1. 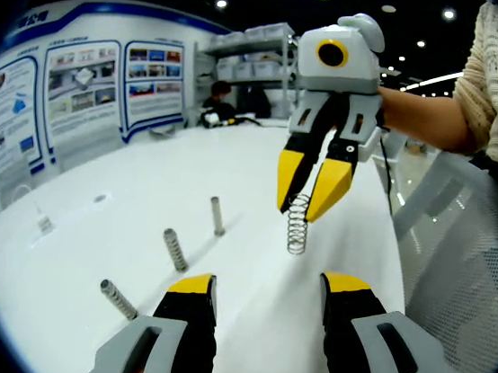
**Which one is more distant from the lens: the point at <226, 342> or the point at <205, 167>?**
The point at <205, 167>

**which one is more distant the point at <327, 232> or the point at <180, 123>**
The point at <180, 123>

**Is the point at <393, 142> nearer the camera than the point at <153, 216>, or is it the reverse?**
The point at <153, 216>

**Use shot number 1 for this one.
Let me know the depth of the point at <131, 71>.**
160.9 cm

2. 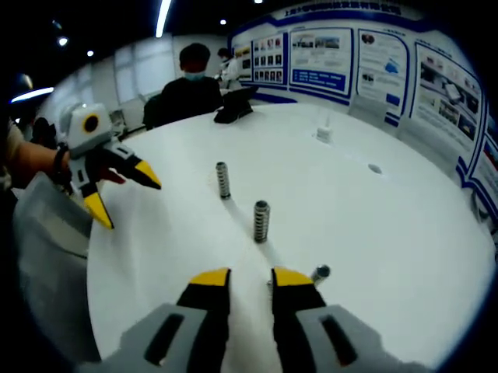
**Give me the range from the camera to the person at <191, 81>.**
80.8 cm

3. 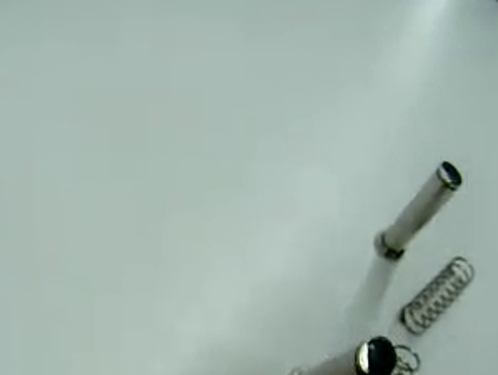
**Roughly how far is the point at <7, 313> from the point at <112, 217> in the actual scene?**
6.5 cm

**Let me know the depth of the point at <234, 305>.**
13.6 cm

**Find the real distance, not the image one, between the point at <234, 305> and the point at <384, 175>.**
11.9 cm

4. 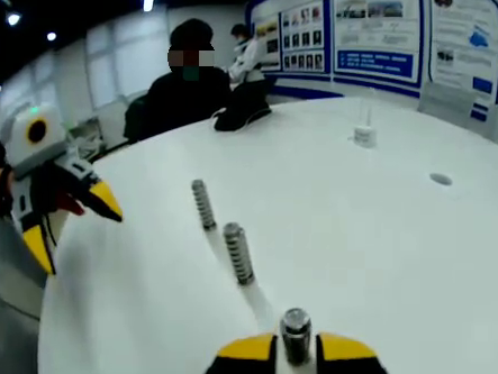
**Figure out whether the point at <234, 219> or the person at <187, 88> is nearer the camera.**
The point at <234, 219>

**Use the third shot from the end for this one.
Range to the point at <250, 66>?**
290.2 cm

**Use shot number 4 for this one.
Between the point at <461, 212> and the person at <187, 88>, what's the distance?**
110.2 cm

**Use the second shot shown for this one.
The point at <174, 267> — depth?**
15.4 cm

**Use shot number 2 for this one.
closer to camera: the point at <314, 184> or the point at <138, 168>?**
The point at <138, 168>

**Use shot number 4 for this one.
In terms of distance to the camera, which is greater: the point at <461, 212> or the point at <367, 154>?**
The point at <367, 154>

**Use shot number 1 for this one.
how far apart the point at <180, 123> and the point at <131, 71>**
108.8 cm

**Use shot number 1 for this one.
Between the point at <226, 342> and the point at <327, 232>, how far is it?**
20.4 cm

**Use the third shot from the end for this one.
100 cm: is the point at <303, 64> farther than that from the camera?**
Yes

